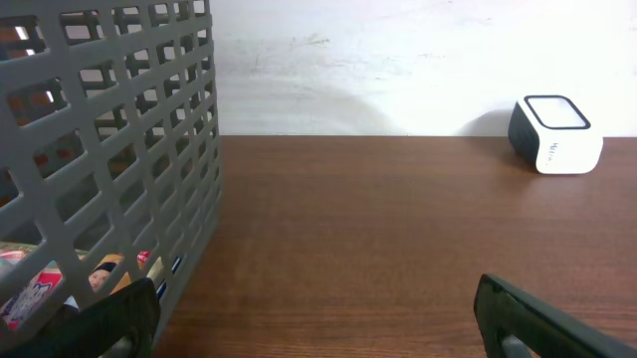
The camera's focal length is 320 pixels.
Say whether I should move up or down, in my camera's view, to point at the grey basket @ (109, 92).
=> up
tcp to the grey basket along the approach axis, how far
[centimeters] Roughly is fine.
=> 9
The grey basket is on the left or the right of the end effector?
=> left
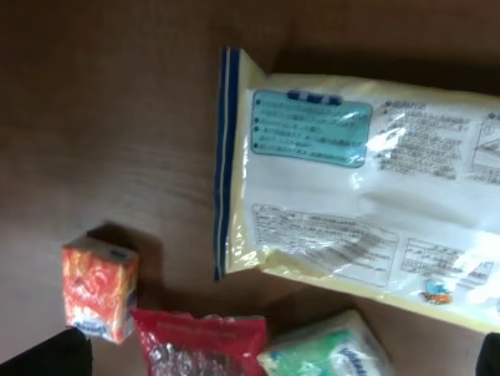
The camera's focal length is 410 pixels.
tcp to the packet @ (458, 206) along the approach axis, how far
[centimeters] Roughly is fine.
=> 10
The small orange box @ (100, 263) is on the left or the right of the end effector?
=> left
